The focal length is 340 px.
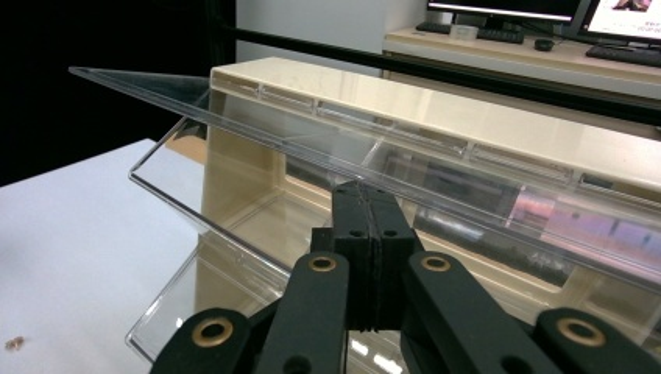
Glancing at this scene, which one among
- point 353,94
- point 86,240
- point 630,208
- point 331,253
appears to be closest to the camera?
point 331,253

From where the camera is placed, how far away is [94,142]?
3.505ft

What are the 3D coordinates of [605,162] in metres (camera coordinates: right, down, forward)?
(0.115, -0.010, 0.140)

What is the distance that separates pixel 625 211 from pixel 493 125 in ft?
0.212

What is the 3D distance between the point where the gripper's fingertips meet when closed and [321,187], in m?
0.197

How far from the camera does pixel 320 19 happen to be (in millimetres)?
1480

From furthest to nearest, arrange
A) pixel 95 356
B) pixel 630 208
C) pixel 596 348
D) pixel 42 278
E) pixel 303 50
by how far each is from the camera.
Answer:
pixel 303 50
pixel 42 278
pixel 95 356
pixel 630 208
pixel 596 348

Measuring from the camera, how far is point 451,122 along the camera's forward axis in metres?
0.169

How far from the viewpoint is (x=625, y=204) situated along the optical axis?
0.432 feet

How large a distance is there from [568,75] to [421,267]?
4.388ft

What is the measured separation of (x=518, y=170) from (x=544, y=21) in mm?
1573

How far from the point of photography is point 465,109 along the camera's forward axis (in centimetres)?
18.9

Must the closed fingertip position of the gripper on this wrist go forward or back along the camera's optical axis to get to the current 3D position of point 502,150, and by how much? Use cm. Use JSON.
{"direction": "forward", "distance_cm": 3.7}

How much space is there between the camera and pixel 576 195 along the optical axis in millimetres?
139

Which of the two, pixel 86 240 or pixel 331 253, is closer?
pixel 331 253

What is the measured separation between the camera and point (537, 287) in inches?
9.13

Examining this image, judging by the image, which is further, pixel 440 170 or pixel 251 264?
pixel 251 264

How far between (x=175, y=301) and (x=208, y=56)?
4.085 feet

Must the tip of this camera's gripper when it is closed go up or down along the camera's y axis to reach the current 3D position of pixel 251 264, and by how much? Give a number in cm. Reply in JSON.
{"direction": "down", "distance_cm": 5.2}

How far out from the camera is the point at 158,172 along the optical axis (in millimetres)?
212

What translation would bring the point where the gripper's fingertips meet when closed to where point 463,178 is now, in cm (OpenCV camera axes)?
(5.5, -1.0, 4.9)

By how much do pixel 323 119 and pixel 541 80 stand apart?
49.08 inches

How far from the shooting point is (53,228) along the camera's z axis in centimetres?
45.6

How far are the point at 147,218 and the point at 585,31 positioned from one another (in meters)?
1.617

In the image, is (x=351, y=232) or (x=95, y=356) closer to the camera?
(x=351, y=232)

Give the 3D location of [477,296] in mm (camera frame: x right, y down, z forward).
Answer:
(26, 20, 60)

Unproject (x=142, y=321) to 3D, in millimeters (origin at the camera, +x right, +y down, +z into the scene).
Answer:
(-139, 100, 250)
